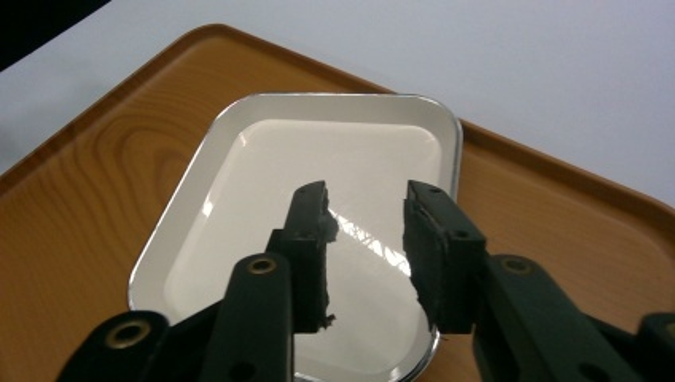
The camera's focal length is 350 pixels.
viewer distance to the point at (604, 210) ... 15 cm
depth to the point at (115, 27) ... 38 cm
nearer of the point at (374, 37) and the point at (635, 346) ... the point at (635, 346)
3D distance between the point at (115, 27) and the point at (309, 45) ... 25 cm
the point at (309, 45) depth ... 28 cm
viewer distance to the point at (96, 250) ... 22 cm
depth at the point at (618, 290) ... 14 cm
